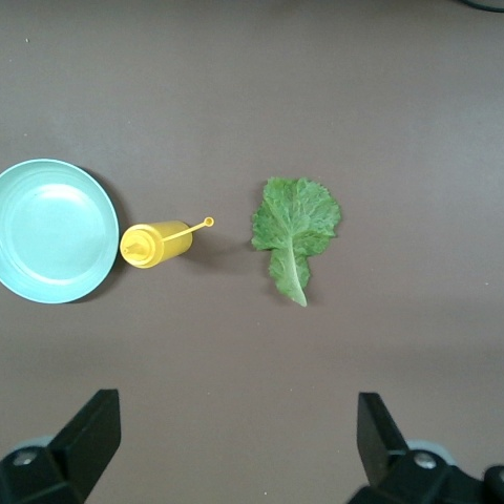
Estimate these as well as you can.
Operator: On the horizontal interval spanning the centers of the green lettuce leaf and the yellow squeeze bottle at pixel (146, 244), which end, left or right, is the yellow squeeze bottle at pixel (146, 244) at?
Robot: Left
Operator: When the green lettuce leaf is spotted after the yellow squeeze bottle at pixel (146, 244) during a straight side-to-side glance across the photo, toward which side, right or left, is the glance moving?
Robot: Right
